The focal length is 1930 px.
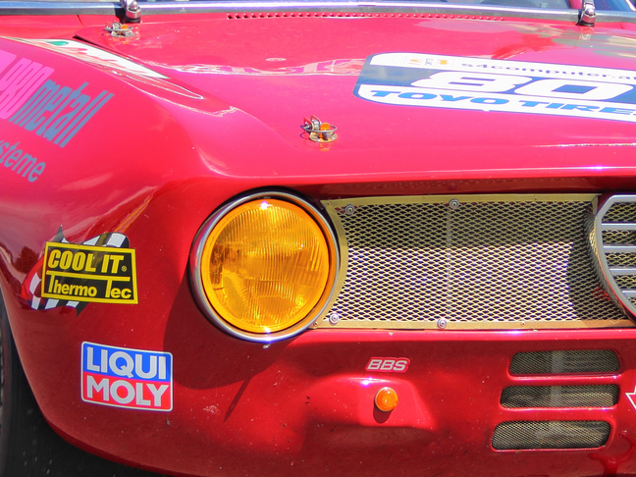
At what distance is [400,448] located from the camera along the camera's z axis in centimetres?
302

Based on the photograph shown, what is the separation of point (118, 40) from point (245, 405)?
40.2 inches

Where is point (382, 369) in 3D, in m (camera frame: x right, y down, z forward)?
(0.10, 0.20, 2.98)

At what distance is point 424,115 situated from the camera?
10.2ft

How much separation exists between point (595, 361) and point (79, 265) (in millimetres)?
824

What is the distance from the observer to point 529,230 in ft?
9.97

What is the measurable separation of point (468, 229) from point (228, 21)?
1073 millimetres

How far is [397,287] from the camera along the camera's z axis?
118 inches

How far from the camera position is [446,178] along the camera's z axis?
2.93 metres

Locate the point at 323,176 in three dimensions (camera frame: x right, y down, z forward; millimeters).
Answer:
(8, -93, 2893)

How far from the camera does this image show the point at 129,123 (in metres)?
3.03

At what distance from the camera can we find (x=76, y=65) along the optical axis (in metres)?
3.30

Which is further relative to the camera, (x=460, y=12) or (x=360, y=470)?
(x=460, y=12)

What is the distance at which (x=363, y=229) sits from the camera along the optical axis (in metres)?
2.98

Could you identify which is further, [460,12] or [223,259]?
[460,12]

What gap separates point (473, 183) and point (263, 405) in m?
0.47

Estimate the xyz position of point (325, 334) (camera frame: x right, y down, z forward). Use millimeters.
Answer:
(11, 145, 2944)

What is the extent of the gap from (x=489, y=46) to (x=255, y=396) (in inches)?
43.6

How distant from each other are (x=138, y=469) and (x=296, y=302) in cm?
48

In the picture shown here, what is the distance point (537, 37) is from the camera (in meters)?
3.94
